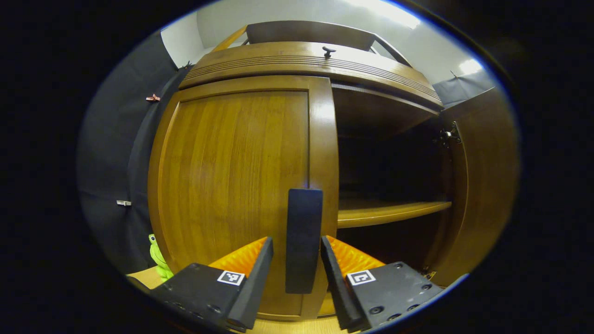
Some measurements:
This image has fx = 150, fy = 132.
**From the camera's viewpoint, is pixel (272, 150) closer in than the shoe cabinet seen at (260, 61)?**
Yes.

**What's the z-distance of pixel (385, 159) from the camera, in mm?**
About 453 mm.

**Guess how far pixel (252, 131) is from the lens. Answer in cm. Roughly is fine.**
About 16 cm.

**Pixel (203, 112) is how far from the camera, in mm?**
About 169 mm.

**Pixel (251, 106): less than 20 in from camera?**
Yes.

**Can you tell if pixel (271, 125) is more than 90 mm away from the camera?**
Yes.

